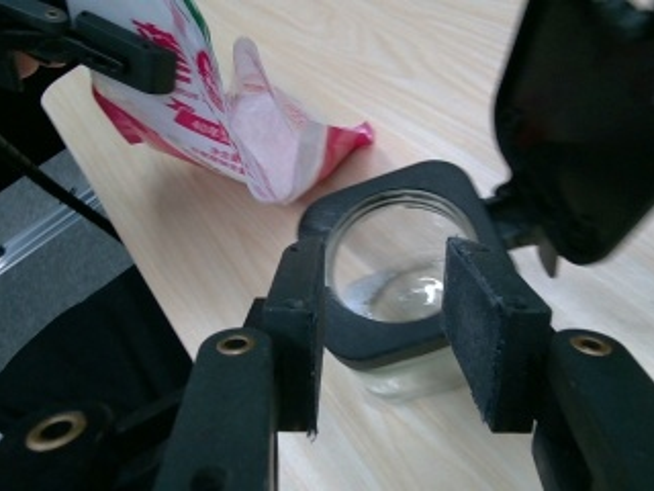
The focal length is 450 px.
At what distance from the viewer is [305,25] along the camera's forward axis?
39.7cm

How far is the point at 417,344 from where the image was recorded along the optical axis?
0.15 m

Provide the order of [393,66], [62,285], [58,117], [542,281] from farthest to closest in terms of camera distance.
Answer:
[62,285] > [58,117] > [393,66] > [542,281]

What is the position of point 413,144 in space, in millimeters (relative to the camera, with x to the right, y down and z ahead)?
(59, -68, 297)

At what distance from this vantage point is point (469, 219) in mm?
165

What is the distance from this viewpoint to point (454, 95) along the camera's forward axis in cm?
30.9

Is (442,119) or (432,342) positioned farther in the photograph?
(442,119)

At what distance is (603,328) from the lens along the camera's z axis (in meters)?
0.21

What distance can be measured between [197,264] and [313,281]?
0.23 m

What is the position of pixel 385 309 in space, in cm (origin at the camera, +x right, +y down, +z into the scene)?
(2.1, 2.3, 16.1)

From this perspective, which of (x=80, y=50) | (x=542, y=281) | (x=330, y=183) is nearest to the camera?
(x=80, y=50)

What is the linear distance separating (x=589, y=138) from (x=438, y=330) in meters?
0.07

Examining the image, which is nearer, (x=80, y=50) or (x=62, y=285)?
(x=80, y=50)

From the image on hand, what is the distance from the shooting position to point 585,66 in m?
0.12

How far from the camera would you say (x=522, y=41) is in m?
0.14

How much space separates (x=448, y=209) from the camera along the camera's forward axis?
0.17 m

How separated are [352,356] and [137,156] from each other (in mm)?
293

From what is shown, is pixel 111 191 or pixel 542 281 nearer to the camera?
pixel 542 281

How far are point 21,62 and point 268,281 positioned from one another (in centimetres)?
15.9

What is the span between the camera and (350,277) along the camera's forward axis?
0.567 feet

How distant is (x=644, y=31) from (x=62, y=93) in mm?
494

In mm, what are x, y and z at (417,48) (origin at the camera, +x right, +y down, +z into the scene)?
(72, -155, 344)

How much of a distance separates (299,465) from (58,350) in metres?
0.28
